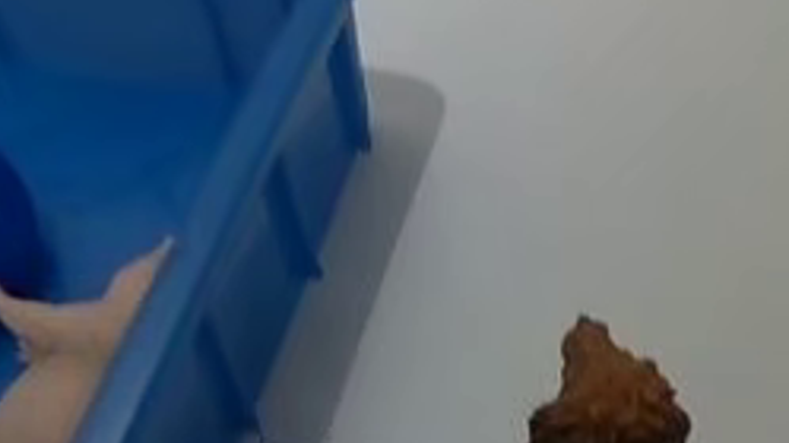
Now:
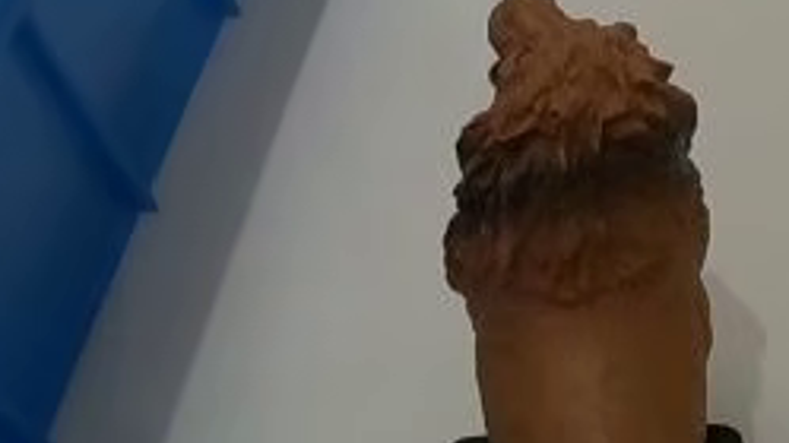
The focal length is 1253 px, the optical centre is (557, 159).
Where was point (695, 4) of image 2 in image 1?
[668, 285]
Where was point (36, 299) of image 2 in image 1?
out of view
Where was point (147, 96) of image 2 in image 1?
[258, 347]
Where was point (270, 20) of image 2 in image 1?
[343, 282]
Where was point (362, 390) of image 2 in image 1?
out of view
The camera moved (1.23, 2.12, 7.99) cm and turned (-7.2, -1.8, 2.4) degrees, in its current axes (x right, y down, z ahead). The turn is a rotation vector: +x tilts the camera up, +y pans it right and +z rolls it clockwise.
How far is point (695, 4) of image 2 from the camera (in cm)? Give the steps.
Same point in image 1: (668, 285)
Lens distortion: small
Without the rotation = (668, 285) rotated by (7.2, 1.8, -2.4) degrees = (709, 122)
Disparity in y = 122 − 4 = 118 px
Pixels from centre = 122 − 159 = -37 px
Depth = (focal length × move down − pixels from centre × move ahead) ÷ disparity = (1253 × 2.12 − (-37) × 7.99) ÷ 118 = (2656.36 − (-295.63)) ÷ 118 = 2951.99 ÷ 118 = 25.0 cm
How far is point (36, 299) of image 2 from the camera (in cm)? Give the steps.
Same point in image 1: out of view, so can't triangulate
Depth ≈ 19.2 cm
